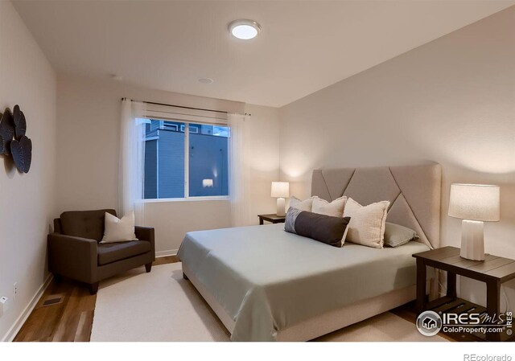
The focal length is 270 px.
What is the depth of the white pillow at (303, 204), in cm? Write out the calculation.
Opposite edges: (289, 206), (317, 196)
Physical span ≈ 38.6 cm
Span in pixels = √((317 − 289)² + (206 − 196)²) = 30 px
Distance = focal length × physical span ÷ span in pixels = 270 × 38.6 ÷ 30 = 347.4 cm
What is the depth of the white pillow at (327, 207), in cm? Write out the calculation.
Opposite edges: (312, 205), (345, 205)
Physical span ≈ 37.0 cm
Span in pixels = 345 − 312 = 33 px
Distance = focal length × physical span ÷ span in pixels = 270 × 37.0 ÷ 33 = 302.7 cm
